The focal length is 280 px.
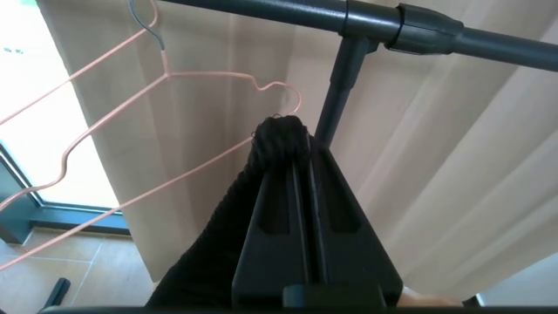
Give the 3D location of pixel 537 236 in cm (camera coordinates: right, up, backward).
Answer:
(84.5, -25.6, -88.2)

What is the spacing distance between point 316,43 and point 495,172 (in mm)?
547

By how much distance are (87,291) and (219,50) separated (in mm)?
1137

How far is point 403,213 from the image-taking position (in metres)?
0.793

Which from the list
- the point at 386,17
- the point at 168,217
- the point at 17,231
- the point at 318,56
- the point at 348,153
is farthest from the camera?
the point at 17,231

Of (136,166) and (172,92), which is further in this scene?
(136,166)

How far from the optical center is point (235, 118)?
0.594 m

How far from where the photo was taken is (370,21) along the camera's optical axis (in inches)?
8.43

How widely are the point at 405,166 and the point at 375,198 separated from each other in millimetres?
138

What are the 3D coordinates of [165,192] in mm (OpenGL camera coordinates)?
(-306, -95, -761)

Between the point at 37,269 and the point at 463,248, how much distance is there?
5.325 feet

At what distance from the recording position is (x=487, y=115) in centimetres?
53.9

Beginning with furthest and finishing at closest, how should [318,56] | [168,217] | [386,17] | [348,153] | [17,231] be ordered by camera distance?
1. [17,231]
2. [168,217]
3. [348,153]
4. [318,56]
5. [386,17]

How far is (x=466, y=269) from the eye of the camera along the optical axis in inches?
41.72

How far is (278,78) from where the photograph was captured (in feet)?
1.705

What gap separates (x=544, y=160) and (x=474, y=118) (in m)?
0.254

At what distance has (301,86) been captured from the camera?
0.528m

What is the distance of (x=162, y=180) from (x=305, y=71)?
47.4 centimetres

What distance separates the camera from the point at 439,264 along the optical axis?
1.031 metres

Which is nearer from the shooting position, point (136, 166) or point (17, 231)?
point (136, 166)

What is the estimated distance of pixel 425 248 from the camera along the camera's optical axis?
93.9cm

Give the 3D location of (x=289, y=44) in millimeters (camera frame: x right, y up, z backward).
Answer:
(22, 192, -468)
